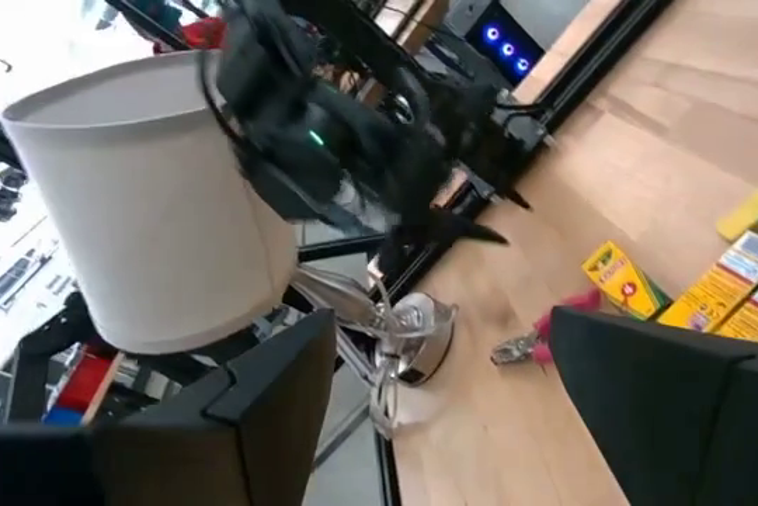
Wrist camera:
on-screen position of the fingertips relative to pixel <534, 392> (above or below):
above
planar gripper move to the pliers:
right 11.4 centimeters, down 20.1 centimeters
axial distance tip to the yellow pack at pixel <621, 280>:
28.7 centimeters
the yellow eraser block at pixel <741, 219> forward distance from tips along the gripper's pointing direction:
25.2 centimeters
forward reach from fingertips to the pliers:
30.9 centimeters
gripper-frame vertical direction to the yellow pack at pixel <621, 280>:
down
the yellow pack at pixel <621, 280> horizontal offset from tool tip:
right 18.7 centimeters
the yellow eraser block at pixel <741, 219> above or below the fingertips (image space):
above
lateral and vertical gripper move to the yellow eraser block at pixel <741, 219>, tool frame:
right 25.8 centimeters, down 4.8 centimeters
